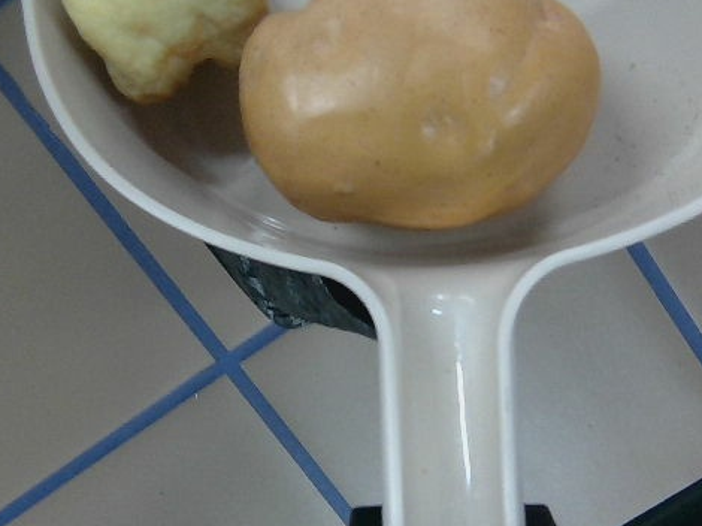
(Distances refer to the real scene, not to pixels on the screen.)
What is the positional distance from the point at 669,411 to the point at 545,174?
326mm

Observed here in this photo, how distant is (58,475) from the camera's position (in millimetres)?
480

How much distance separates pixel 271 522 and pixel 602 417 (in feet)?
0.78

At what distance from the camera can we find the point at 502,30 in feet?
0.62

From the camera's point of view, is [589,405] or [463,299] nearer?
[463,299]

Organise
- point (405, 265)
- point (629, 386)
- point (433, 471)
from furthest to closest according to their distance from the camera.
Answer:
point (629, 386) → point (405, 265) → point (433, 471)

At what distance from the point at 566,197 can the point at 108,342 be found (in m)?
0.35

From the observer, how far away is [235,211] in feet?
0.69

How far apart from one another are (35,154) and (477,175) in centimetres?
35.5

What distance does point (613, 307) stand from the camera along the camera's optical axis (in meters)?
0.44

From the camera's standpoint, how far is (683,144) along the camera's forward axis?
0.20 metres

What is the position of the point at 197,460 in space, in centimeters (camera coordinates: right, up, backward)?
(-10.3, -13.4, -47.1)

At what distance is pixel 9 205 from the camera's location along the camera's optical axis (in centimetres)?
45.5

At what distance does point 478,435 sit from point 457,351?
0.059 ft

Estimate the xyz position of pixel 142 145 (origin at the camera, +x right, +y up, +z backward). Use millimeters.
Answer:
(-60, 33, -206)

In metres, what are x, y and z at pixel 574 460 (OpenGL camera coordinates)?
(0.152, -0.134, -0.458)

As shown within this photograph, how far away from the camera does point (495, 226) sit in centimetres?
20.6

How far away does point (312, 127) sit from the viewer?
18.4 cm

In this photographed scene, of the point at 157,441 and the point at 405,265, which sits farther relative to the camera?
the point at 157,441

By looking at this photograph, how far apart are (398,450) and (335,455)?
0.34 meters

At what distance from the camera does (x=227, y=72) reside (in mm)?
228

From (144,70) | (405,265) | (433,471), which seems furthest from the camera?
(144,70)

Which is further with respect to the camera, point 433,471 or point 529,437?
point 529,437
